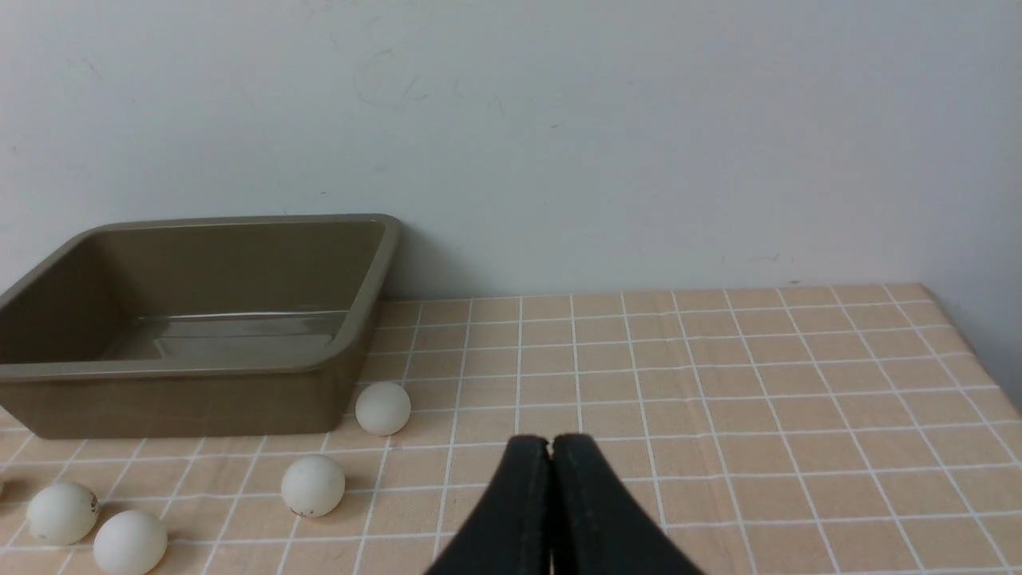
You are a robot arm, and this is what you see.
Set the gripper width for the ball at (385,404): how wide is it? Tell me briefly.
The width of the ball at (385,404) is 3.9 cm.
